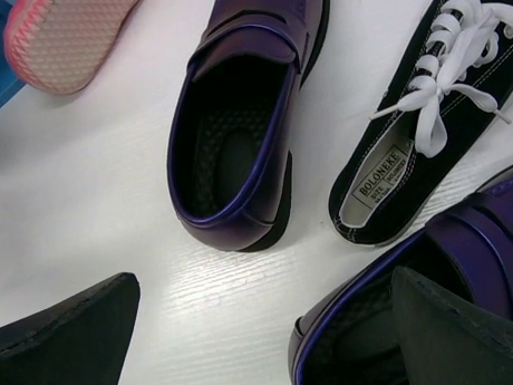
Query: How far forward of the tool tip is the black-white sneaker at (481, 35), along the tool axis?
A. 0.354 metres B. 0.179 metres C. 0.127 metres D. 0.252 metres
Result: B
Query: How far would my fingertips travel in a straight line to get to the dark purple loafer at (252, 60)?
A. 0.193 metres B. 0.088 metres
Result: A
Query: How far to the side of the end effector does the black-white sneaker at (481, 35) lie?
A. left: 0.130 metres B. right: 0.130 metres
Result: B
